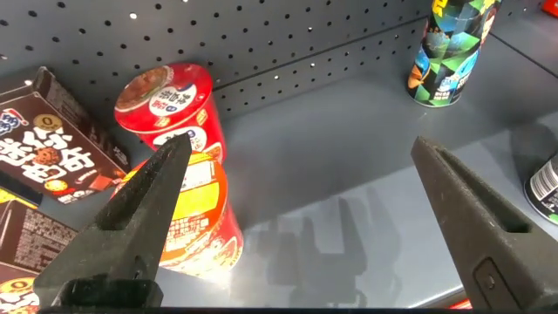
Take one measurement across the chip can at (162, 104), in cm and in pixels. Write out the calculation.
Physical size ≈ 10.0 cm
Endpoints: (120, 96), (217, 115)
Size in pixels = √((217 - 120)² + (115 - 96)²) = 99 px
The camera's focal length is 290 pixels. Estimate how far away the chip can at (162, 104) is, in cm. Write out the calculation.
Distance = focal length · physical size / size in pixels = 290 · 10.0 / 99 = 29.3 cm
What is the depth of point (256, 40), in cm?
32.9
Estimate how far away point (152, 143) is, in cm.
28.1
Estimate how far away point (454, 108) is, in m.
0.358
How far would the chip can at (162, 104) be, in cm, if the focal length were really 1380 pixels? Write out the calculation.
Distance = focal length · physical size / size in pixels = 1380 · 10.0 / 99 = 139.4 cm
